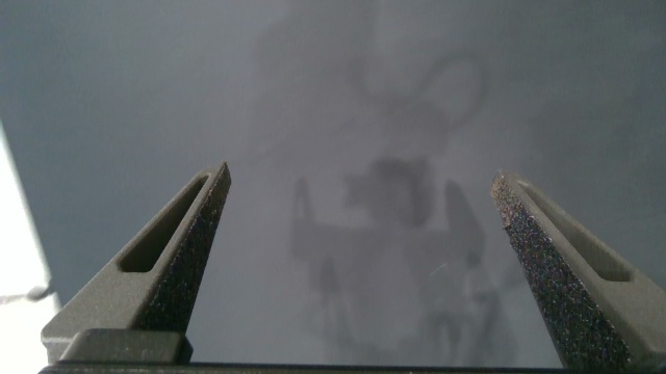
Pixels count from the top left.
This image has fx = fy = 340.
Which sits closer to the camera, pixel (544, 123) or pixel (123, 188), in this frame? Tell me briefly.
pixel (544, 123)
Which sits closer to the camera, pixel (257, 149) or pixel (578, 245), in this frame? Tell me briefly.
pixel (578, 245)
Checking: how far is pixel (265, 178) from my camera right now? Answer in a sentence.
Pixel (265, 178) sits about 253 mm away.
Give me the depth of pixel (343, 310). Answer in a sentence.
It's 252 mm away.
